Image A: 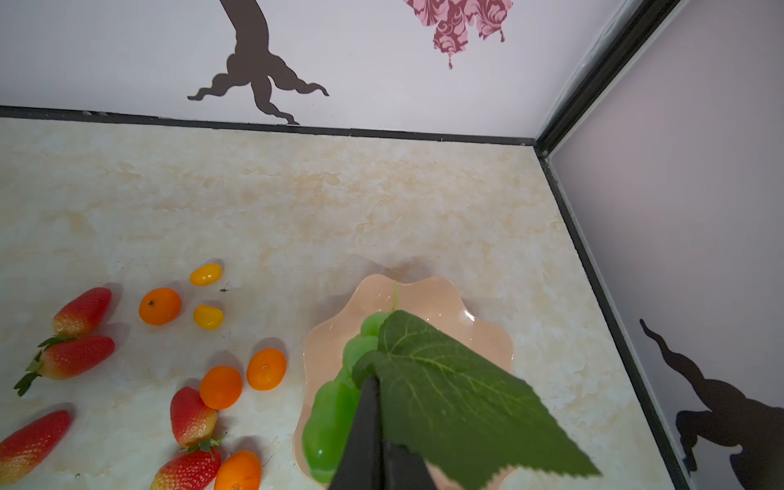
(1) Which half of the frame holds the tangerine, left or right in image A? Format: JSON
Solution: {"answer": "left"}
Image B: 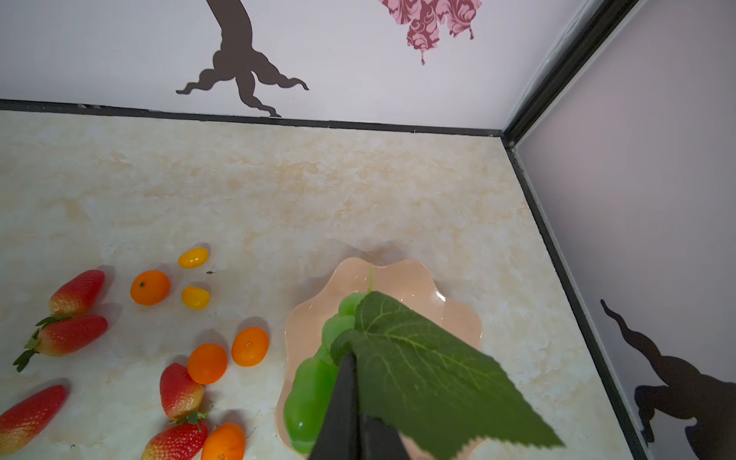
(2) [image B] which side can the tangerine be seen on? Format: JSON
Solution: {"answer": "left"}
